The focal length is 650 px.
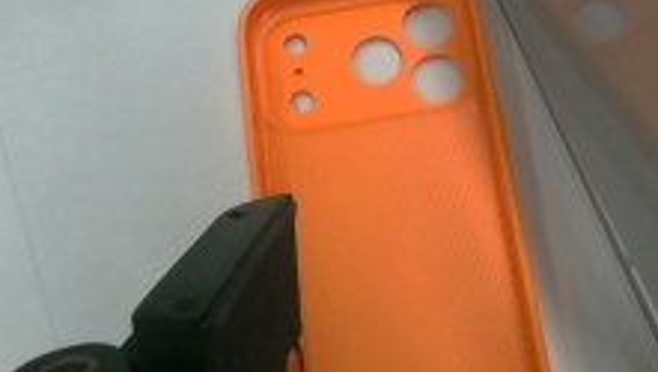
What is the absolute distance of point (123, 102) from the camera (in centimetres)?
22.6

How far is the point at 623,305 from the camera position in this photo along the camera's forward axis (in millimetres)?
175

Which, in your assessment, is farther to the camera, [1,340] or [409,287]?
[1,340]

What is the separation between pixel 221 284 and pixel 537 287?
128 mm

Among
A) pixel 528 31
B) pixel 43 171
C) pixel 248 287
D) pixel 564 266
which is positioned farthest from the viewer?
pixel 43 171

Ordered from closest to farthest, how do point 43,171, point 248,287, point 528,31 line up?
point 248,287, point 528,31, point 43,171

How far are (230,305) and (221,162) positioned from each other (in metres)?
0.141

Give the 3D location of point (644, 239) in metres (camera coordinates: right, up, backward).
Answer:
(0.092, -0.016, -0.177)

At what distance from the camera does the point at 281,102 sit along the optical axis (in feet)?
0.691

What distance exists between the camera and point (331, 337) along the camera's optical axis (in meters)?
0.187

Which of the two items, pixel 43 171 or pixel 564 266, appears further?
pixel 43 171

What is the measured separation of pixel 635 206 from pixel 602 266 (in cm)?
2.1

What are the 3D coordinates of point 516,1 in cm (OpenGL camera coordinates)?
(6.1, 6.0, -20.6)

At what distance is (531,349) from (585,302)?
0.022 metres

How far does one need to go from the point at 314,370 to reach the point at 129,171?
88 mm

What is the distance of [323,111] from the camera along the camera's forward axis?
0.207 meters

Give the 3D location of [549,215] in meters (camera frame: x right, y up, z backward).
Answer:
(0.066, -0.009, -0.187)

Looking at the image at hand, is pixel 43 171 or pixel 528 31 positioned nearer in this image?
pixel 528 31

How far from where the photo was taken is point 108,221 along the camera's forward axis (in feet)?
0.703

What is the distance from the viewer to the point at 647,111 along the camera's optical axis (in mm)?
188

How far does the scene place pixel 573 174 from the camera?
0.619ft

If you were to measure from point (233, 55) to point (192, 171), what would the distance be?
0.136ft

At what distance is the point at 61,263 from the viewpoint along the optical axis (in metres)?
0.213
